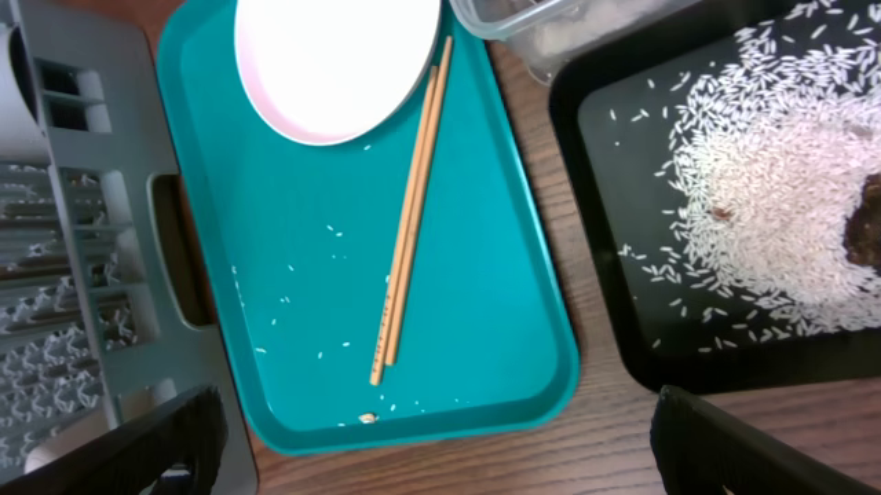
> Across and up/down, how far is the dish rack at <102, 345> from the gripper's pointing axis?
Left 26.3 cm; down 14.4 cm.
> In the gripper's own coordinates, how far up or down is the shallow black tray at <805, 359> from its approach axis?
Down 7.7 cm.
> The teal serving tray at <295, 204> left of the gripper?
Yes.
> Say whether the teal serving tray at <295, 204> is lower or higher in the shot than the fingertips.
Higher.
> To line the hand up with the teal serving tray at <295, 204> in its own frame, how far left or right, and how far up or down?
Left 12.1 cm; down 5.3 cm.
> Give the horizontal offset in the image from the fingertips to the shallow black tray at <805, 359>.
Right 19.0 cm.
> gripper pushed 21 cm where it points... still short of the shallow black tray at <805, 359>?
No.
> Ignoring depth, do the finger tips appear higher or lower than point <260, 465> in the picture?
Higher.
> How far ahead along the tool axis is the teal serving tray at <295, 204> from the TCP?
Approximately 28.3 cm.
